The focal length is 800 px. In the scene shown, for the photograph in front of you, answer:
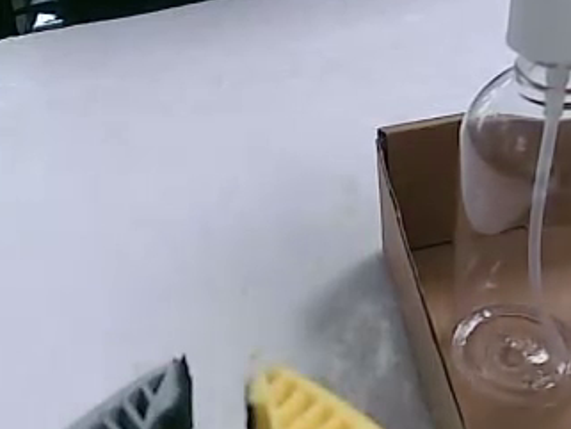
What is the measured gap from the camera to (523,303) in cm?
27.2

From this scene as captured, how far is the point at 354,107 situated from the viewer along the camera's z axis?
45.0 cm

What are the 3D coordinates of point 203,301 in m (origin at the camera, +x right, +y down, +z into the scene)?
(-0.036, 0.038, 0.352)

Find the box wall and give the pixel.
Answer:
[413,230]

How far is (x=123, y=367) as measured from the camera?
12.91 inches

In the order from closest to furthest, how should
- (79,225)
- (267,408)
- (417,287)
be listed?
(267,408)
(417,287)
(79,225)

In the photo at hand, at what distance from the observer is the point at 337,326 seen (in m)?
0.33

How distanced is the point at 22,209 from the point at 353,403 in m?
0.21

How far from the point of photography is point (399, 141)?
0.32 metres

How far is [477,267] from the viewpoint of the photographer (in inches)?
10.58

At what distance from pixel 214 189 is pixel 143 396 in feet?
0.95

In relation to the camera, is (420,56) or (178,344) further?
(420,56)

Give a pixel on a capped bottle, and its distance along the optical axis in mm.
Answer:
[557, 116], 219 mm

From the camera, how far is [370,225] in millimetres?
378

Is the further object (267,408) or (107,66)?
(107,66)

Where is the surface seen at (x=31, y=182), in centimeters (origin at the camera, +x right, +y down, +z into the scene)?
(-13.8, -1.7, 43.2)

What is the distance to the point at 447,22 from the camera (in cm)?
50.5

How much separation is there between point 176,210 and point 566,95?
0.23m

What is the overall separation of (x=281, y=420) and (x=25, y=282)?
279 mm
